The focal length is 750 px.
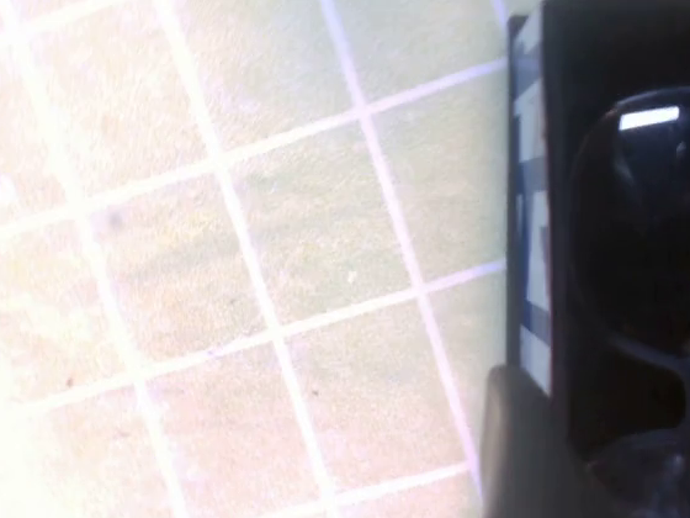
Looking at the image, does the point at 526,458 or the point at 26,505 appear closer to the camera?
the point at 526,458

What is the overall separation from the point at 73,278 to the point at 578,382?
133 millimetres

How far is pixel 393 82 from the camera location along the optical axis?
0.638 feet

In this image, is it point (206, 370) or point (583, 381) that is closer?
point (583, 381)

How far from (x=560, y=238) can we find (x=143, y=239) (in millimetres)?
107

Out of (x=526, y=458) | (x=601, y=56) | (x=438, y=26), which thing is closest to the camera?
(x=526, y=458)

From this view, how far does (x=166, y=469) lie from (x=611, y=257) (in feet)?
0.42

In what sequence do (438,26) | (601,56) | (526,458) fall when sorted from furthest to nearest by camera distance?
(438,26) > (601,56) > (526,458)

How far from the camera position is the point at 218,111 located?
0.648 feet

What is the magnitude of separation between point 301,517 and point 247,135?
4.08 inches

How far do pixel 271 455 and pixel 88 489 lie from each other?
52mm

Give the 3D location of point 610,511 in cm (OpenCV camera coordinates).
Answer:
(2.7, 2.5, 7.5)

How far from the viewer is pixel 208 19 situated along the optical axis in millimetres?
197

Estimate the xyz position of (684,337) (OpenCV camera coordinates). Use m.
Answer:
(0.078, 0.018, 0.173)

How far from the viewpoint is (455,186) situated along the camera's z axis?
0.19 metres

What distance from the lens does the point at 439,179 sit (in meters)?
0.19

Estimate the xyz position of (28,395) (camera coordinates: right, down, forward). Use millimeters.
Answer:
(-87, 37, 204)

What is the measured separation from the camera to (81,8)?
19.9 centimetres

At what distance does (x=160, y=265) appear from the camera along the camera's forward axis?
0.657 ft

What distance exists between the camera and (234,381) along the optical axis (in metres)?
0.20

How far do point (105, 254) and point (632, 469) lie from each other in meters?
0.14

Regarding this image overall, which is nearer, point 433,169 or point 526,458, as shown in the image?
point 526,458

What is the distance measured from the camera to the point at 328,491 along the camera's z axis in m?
0.20
